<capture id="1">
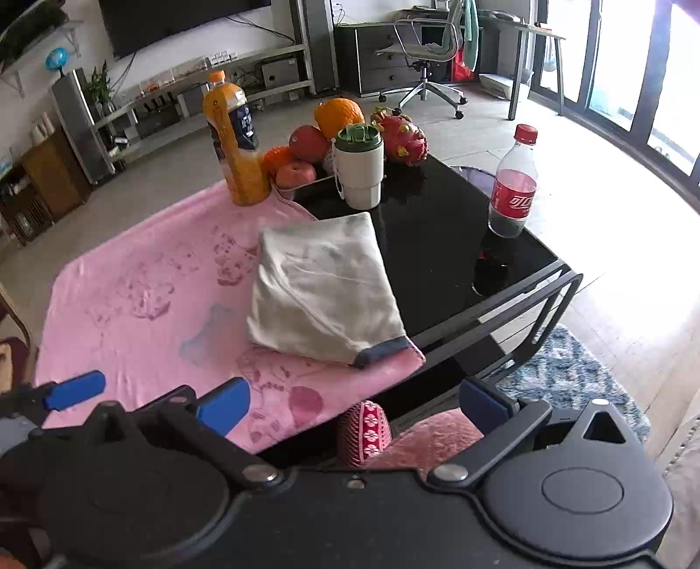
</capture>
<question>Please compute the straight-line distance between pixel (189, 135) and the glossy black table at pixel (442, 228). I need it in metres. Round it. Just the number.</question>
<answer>2.4</answer>
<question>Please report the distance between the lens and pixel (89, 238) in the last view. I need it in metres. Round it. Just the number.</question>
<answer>1.4</answer>
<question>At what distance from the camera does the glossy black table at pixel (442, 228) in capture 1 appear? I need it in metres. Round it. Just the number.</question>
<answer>0.5</answer>
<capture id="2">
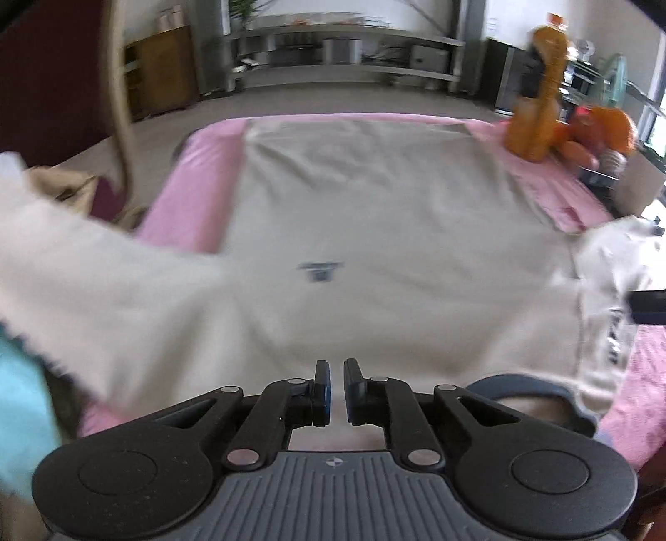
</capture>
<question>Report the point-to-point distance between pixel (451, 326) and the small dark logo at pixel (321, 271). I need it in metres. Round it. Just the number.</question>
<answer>0.1</answer>
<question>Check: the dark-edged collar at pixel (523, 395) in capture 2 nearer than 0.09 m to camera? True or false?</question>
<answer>false</answer>
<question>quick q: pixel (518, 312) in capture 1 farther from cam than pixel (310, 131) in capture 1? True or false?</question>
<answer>false</answer>
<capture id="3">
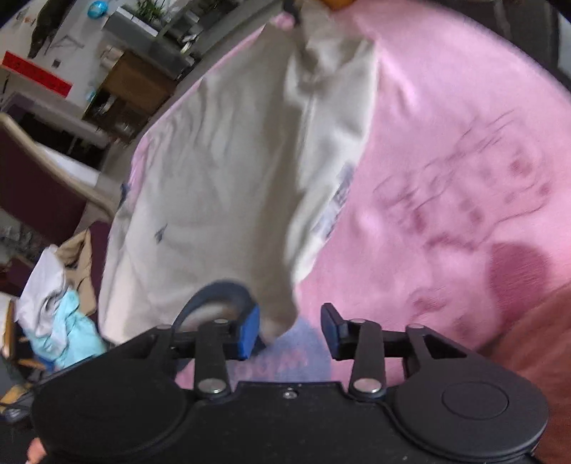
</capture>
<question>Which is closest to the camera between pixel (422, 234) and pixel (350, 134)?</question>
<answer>pixel (422, 234)</answer>
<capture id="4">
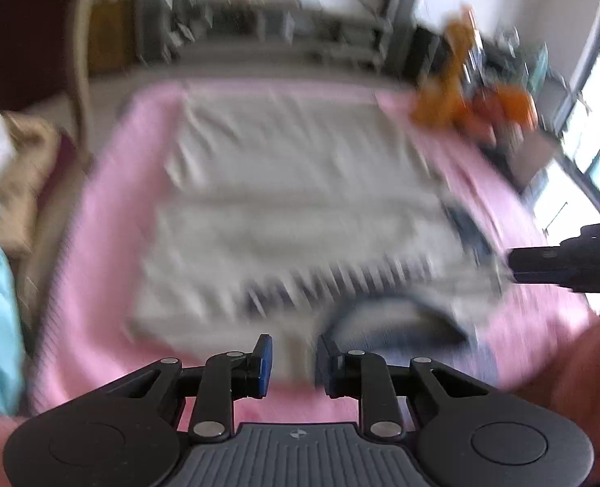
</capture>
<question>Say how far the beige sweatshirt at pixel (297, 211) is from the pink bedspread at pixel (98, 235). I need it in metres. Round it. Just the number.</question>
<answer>0.2</answer>
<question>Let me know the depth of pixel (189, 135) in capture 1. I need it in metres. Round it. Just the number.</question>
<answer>2.0</answer>
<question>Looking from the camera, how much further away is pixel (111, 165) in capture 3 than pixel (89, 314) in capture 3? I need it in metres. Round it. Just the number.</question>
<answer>1.9</answer>
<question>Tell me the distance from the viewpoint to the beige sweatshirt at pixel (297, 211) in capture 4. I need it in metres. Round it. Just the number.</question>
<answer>0.3</answer>
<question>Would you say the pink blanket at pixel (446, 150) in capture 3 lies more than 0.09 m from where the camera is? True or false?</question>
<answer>true</answer>
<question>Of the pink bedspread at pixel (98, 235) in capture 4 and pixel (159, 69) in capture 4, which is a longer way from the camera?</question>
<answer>pixel (159, 69) in capture 4</answer>
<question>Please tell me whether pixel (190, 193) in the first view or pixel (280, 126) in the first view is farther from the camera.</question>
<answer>pixel (280, 126) in the first view</answer>
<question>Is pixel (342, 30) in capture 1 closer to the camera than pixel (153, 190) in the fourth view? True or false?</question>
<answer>false</answer>
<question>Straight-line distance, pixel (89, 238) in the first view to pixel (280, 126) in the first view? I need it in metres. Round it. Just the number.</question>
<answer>1.4</answer>
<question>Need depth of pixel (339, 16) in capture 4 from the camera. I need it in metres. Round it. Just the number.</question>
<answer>1.8</answer>
